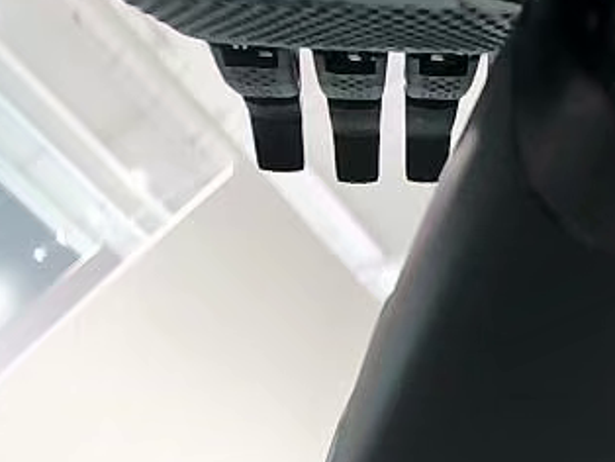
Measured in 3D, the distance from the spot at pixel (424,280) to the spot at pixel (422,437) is 2.3 centimetres.
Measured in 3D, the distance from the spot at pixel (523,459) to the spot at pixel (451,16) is 5.7 centimetres.
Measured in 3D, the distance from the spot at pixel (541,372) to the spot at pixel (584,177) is 2.5 centimetres.
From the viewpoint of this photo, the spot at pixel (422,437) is 7.8 centimetres away.
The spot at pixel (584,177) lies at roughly 5.4 centimetres from the camera.
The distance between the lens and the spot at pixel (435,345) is 7.0 centimetres.
